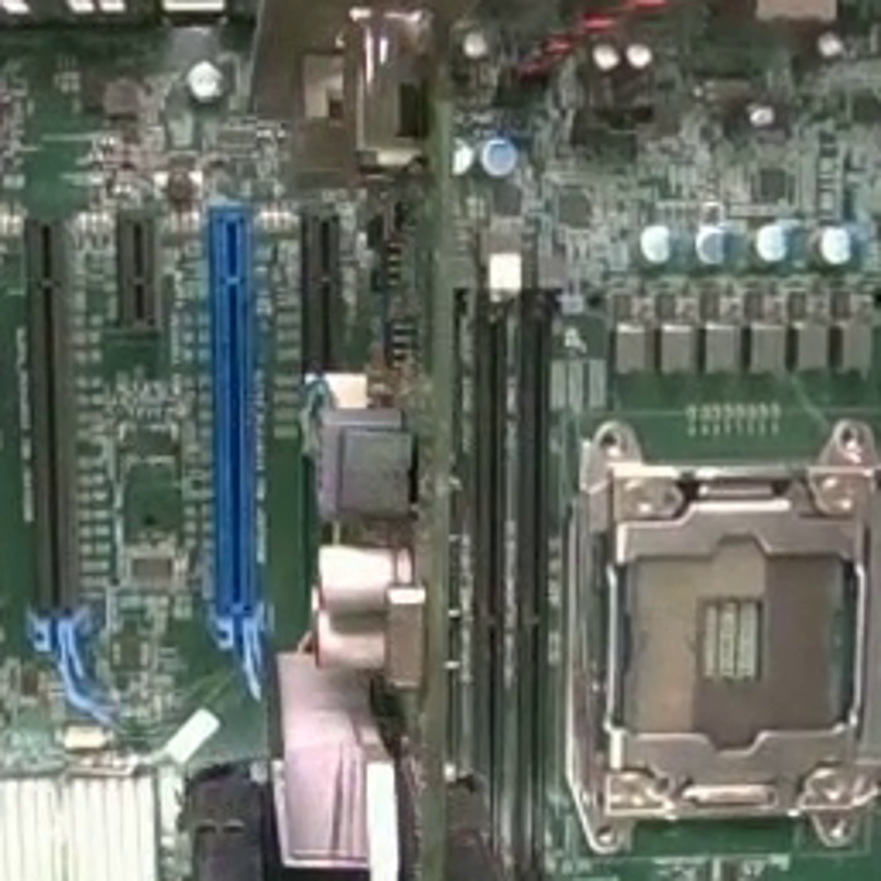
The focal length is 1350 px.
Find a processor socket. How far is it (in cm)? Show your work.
Location: (725, 581)
Endpoints: (726, 466), (731, 819)
Size in pixels = sqrt((731 - 726)^2 + (819 - 466)^2) = 353 px
Physical size ≈ 8.4 cm
Distance from the camera = focal length * physical size / size in pixels = 1350 * 8.4 / 353 = 32.1 cm
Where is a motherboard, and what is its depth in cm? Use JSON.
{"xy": [87, 351], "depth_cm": 30.8}
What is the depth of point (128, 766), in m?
0.313
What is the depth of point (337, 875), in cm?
12.0
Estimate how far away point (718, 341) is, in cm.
30.3
